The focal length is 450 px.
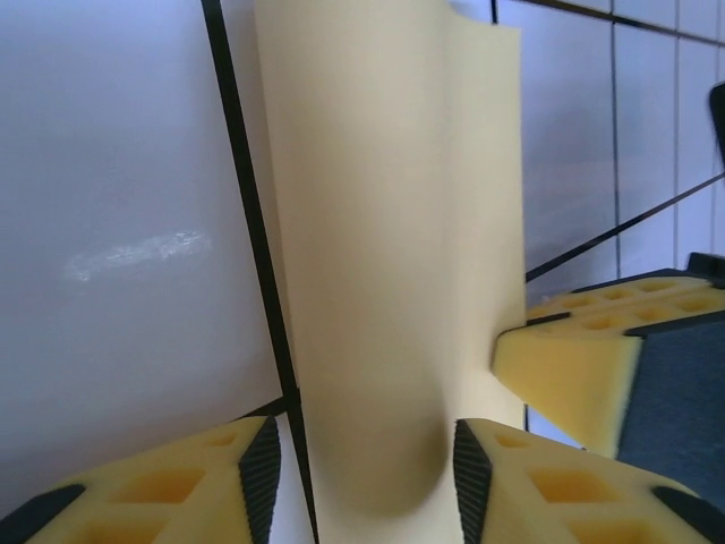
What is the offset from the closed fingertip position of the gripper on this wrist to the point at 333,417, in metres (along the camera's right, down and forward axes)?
(-0.007, -0.004, 0.000)

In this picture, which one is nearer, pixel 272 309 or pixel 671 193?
pixel 272 309

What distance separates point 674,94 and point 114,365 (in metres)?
0.332

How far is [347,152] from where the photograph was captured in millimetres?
83

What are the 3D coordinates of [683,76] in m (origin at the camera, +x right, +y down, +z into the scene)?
(0.206, -0.126, 0.282)

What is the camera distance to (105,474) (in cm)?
6.7

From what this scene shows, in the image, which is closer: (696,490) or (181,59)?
(181,59)

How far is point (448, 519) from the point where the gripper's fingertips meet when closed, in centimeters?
3.3

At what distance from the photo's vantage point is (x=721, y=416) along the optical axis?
0.357 ft

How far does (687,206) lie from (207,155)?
1.118 feet

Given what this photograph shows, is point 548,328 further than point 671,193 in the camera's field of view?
No

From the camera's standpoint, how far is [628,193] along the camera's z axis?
235 millimetres

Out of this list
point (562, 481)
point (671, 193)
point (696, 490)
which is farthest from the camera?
point (671, 193)

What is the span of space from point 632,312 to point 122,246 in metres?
0.130

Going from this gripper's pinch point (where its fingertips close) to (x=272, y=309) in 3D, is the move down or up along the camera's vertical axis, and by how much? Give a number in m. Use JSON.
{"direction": "up", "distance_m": 0.026}

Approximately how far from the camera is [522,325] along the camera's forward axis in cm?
14.3

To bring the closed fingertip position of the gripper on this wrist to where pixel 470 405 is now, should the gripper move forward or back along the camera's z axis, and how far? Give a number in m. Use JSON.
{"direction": "forward", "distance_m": 0.046}

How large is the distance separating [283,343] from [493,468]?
53 millimetres

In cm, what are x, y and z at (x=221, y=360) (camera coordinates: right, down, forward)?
(-2.9, 1.8, 9.3)

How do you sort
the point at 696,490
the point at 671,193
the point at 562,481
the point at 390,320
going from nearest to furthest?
the point at 562,481 < the point at 390,320 < the point at 696,490 < the point at 671,193

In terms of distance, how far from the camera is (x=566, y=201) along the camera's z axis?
189mm

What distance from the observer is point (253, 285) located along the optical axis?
9.7cm

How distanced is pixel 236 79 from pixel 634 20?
0.230 m

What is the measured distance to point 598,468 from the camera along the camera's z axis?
0.068 metres

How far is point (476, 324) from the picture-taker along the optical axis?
13.5 centimetres

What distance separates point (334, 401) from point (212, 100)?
0.215 ft

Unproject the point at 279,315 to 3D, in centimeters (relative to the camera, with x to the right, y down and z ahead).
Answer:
(-1.8, 0.9, 10.2)
